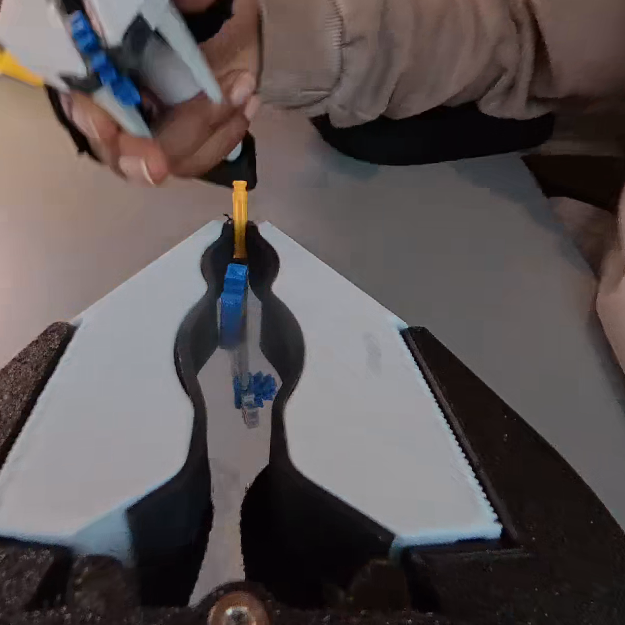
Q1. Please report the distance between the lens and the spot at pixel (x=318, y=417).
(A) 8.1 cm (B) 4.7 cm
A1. A

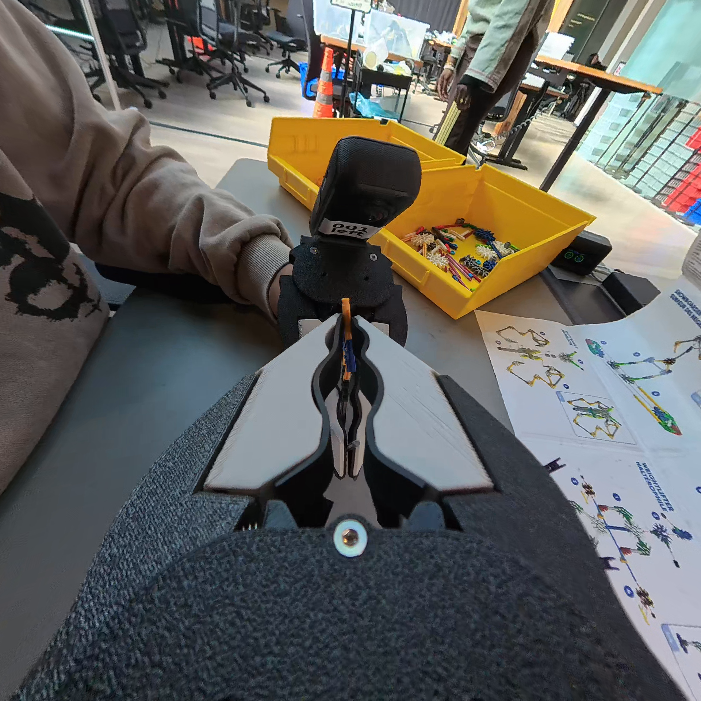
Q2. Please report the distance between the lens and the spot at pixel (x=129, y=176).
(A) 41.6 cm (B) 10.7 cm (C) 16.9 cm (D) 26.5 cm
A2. D

